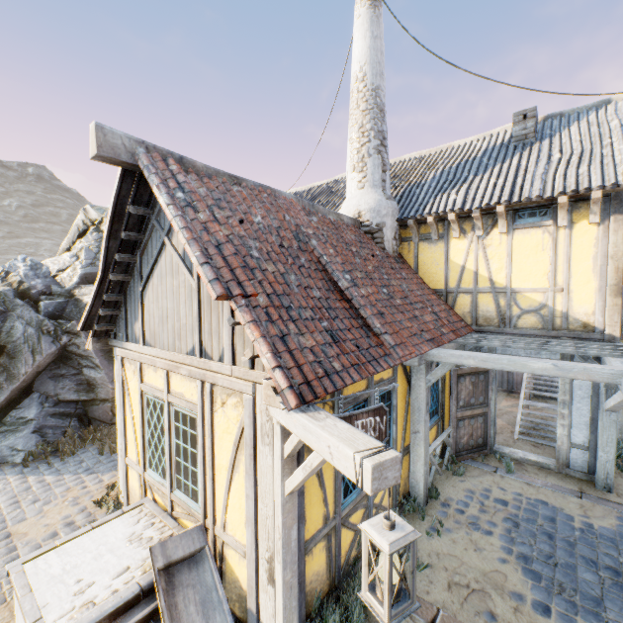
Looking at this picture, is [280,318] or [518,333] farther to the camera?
[518,333]

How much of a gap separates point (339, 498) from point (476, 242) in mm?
6545

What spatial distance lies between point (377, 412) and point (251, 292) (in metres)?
1.97

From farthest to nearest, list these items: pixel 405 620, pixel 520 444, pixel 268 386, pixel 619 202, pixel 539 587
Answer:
pixel 520 444 > pixel 619 202 > pixel 539 587 > pixel 405 620 > pixel 268 386

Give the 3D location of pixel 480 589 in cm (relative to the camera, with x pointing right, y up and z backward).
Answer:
(223, -369, -418)

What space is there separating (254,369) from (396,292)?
429 centimetres

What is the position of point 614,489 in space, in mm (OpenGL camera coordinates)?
(6023, -3548, -6252)

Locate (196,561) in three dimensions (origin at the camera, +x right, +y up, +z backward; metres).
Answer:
(-1.37, -2.97, -3.77)

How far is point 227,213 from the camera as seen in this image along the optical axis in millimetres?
4288

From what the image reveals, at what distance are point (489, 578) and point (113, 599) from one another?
15.4 feet

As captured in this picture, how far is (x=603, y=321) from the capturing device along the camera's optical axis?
6.29 meters

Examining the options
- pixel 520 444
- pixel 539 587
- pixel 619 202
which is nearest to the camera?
pixel 539 587

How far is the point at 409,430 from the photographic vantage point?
19.6 feet

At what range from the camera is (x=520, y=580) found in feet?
14.1

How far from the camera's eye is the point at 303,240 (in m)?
5.36

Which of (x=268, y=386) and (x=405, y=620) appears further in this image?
(x=405, y=620)

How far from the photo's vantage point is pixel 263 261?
13.5 ft

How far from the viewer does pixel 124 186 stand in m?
4.20

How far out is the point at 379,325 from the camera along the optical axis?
4615mm

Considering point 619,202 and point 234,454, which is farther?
point 619,202

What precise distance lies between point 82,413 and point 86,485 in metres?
3.20

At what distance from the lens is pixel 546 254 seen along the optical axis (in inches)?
269

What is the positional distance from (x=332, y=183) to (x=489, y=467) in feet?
37.1
